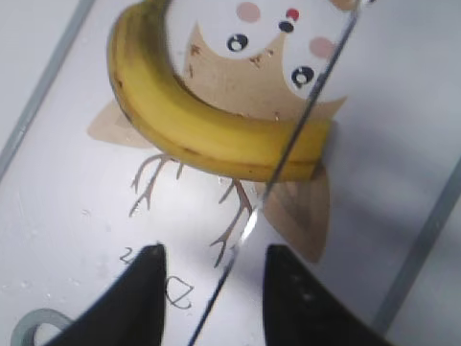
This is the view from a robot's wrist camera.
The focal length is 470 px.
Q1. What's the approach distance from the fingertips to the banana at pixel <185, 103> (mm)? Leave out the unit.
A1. 124

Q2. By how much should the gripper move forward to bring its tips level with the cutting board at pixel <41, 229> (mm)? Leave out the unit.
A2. 132

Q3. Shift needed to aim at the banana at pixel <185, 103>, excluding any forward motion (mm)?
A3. left: 13; up: 16

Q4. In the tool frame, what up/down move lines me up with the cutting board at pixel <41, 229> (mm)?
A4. down: 59

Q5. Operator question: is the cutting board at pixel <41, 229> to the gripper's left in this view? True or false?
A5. True

